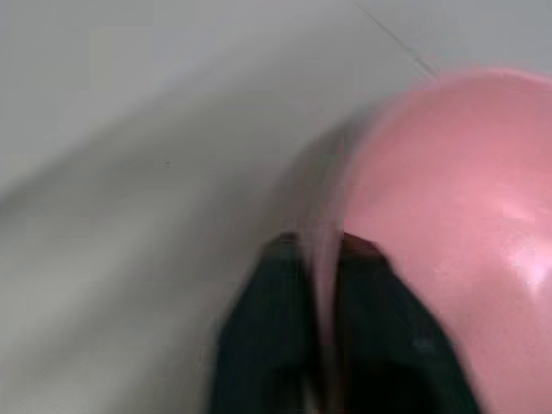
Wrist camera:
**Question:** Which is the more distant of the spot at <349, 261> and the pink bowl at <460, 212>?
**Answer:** The farther one is the pink bowl at <460, 212>.

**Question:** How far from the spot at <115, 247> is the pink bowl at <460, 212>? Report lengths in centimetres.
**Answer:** Straight line: 11.4 cm.

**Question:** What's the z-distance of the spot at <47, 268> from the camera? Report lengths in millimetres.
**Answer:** The spot at <47, 268> sits about 114 mm away.

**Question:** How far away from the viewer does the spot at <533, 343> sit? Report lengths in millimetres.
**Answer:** 132 mm from the camera.

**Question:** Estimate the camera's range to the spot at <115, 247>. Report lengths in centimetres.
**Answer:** The camera is 12.2 cm from the spot at <115, 247>.

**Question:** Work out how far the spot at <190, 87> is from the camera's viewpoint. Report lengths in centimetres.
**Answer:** Looks like 15.2 cm.

